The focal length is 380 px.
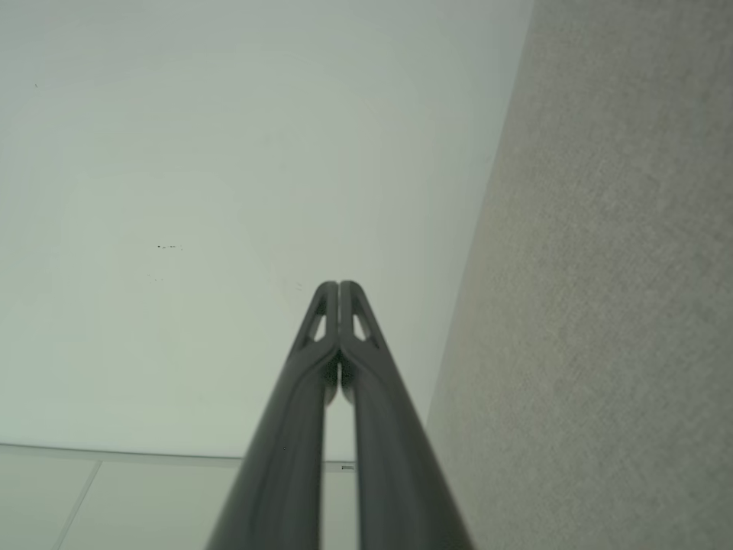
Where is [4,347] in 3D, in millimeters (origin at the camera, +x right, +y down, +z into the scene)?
(-932, 188, 859)

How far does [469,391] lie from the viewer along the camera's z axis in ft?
1.39

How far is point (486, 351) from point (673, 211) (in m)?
0.23

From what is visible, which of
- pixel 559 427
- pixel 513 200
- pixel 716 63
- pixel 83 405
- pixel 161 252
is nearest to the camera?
pixel 716 63

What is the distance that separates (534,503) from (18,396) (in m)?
1.33

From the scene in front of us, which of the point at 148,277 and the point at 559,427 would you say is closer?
the point at 559,427

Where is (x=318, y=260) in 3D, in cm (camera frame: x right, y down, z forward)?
(-9.6, -2.9, 72.1)

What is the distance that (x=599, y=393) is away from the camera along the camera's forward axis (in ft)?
0.69

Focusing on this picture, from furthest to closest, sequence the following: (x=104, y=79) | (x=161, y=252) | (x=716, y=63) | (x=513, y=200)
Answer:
(x=161, y=252), (x=104, y=79), (x=513, y=200), (x=716, y=63)

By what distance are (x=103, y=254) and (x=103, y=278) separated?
0.212 ft

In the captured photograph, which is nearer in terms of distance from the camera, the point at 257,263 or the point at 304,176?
the point at 304,176

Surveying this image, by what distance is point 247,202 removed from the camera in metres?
0.65

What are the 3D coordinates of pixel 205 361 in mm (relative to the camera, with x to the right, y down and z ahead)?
(-402, 215, 895)

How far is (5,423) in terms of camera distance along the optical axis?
3.127 ft

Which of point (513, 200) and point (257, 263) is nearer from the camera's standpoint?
point (513, 200)

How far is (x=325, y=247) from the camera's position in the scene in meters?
0.70

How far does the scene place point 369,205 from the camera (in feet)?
2.14

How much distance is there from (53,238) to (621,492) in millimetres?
913

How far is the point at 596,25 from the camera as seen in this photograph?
0.721ft

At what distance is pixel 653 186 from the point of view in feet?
0.58

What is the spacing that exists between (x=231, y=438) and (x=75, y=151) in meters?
0.88

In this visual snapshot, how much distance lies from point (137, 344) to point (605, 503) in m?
0.94

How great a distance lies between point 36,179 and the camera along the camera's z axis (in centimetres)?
60.5
